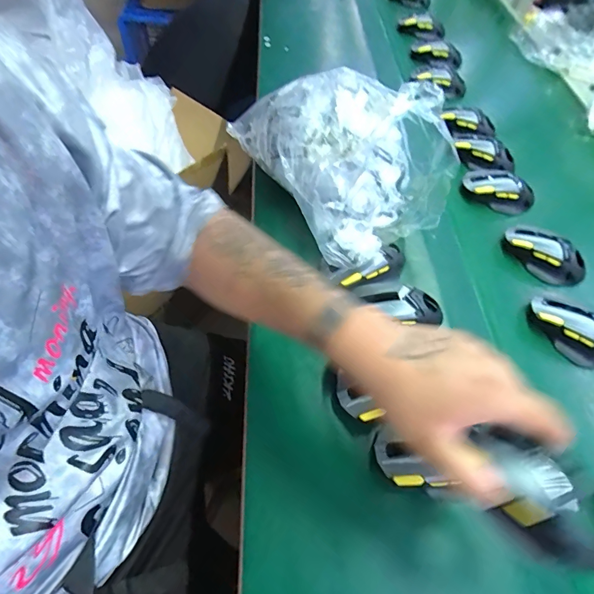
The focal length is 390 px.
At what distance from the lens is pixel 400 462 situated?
371mm

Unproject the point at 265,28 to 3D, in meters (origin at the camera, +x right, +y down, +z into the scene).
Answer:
(-0.070, -0.590, 0.850)

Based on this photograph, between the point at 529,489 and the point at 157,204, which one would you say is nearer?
the point at 529,489

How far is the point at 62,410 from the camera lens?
1.019 feet

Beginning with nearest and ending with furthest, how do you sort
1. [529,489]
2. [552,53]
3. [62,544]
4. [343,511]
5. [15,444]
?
[529,489] → [15,444] → [62,544] → [343,511] → [552,53]

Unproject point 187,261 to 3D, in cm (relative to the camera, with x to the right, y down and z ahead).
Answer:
(-10.6, -3.5, 37.6)

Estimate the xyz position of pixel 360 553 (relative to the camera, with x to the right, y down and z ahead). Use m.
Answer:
(0.058, 0.233, 0.352)

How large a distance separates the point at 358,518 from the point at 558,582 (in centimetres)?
17.6

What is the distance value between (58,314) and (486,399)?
302mm

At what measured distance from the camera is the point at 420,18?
0.896 metres

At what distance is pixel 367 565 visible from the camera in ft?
1.137

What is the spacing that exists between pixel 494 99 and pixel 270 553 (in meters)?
1.289

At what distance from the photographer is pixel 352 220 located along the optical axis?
1.691 feet

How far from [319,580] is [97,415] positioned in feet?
0.792

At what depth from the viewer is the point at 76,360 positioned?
306 millimetres

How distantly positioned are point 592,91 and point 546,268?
57.4cm

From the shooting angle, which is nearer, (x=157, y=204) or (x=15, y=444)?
(x=15, y=444)

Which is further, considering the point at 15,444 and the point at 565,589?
the point at 565,589

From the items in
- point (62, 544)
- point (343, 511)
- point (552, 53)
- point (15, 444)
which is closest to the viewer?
point (15, 444)

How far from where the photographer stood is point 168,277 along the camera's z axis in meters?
0.391

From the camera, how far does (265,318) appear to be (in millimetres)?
366

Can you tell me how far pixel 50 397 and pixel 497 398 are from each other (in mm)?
313

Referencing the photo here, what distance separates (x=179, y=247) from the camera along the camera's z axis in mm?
370
